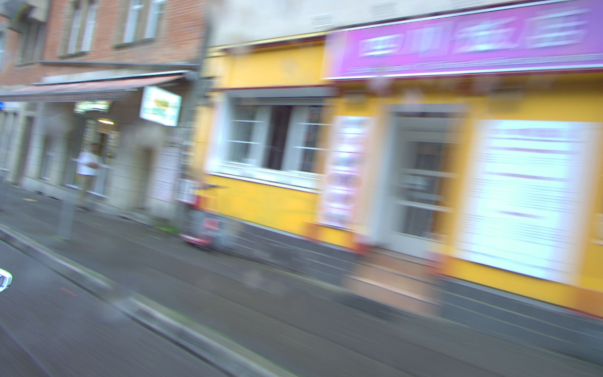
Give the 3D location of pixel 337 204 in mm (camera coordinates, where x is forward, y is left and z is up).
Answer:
(4803, -530, -112)

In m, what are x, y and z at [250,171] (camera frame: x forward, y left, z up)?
(6.32, 1.06, 0.50)

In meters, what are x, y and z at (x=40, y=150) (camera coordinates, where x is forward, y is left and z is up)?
(11.57, 9.79, 1.65)

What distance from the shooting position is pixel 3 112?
13.9 metres

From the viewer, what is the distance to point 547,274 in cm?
342

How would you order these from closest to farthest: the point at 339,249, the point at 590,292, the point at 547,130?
the point at 590,292
the point at 547,130
the point at 339,249

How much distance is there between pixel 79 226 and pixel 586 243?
340 inches

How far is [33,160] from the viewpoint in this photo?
11.7 m

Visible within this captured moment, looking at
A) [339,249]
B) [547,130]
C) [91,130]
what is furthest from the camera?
[91,130]

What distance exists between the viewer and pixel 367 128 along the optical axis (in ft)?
15.3

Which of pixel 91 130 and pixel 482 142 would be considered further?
pixel 91 130

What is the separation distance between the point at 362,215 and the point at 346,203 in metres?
0.33

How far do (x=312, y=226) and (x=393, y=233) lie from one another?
164 cm

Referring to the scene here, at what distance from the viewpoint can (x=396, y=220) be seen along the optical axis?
5630mm

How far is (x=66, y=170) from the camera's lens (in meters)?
10.5

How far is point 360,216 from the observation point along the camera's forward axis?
15.0 ft

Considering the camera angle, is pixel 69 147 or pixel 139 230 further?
pixel 69 147

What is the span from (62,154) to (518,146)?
12.6 metres

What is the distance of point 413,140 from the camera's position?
5566 millimetres

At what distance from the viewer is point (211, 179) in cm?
639

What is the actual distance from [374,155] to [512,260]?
212 centimetres

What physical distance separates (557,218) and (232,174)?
5.18 meters
